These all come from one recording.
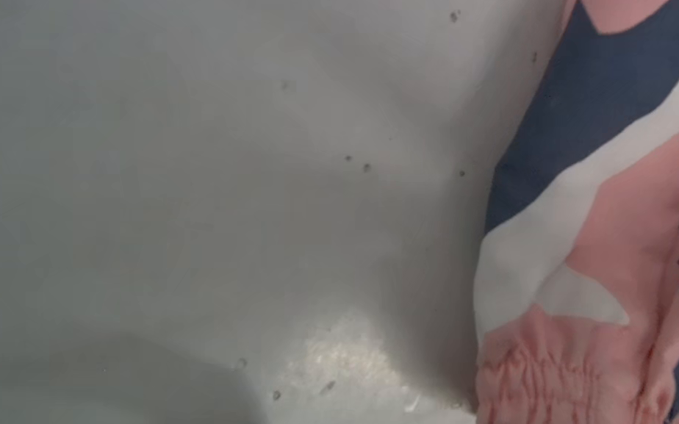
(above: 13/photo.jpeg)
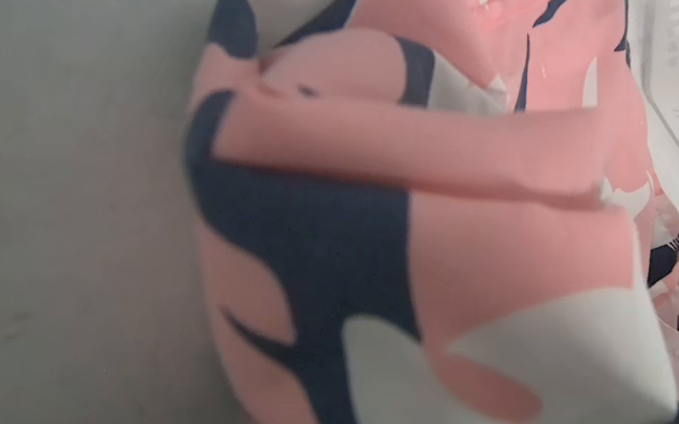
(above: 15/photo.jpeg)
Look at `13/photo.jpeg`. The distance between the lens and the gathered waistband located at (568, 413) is 100 mm.
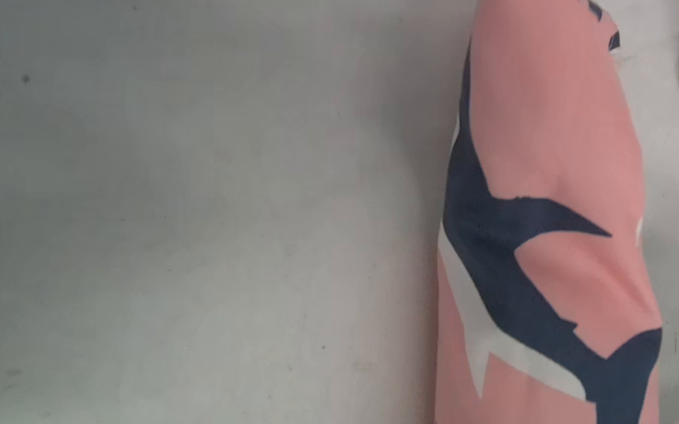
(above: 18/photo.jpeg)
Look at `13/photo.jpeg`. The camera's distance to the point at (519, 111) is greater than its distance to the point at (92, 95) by 27 mm.
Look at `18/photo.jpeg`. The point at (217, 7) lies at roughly 144 mm from the camera.
